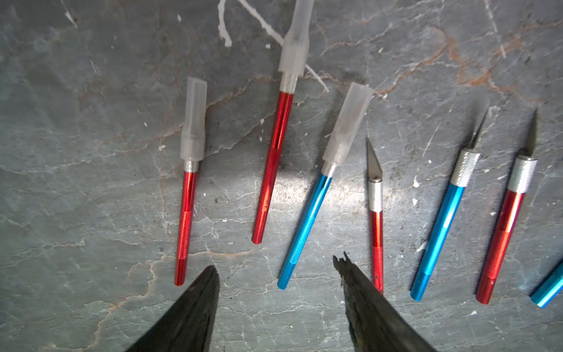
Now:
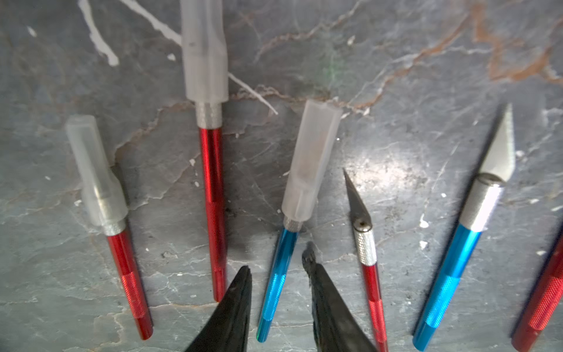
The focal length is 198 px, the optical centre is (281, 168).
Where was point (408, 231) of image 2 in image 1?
[404, 189]
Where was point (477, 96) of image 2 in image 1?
[451, 93]
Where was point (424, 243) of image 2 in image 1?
[415, 200]
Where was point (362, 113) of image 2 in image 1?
[382, 96]
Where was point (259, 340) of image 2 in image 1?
[281, 286]
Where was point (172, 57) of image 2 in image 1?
[268, 46]
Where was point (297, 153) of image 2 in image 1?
[340, 118]
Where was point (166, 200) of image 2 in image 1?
[234, 150]
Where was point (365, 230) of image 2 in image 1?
[377, 181]
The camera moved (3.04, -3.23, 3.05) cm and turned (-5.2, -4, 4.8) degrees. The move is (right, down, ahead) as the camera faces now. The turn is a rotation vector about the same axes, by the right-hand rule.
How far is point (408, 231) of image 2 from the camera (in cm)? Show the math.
In image 1: (404, 189)
Lens distortion: small
Without the rotation = (404, 189) rotated by (5.2, 4, -4.8) degrees = (424, 160)
Parallax in y = 160 − 231 = -71 px
Pixels from centre = 160 − 168 = -8 px
Depth = (focal length × move down − pixels from centre × move ahead) / parallax = (198 × (-3.23) − (-8) × 3.05) / (-71) = (-639.54 − (-24.4)) / (-71) = -615.14 / (-71) = 8.7 cm
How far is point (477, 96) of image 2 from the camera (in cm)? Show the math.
In image 1: (451, 93)
Lens distortion: small
Without the rotation = (451, 93) rotated by (5.2, 4, -4.8) degrees = (477, 49)
Parallax in y = 49 − 96 = -47 px
Pixels from centre = 49 − 168 = -119 px
Depth = (focal length × move down − pixels from centre × move ahead) / parallax = (198 × (-3.23) − (-119) × 3.05) / (-47) = (-639.54 − (-362.95)) / (-47) = -276.59 / (-47) = 5.9 cm
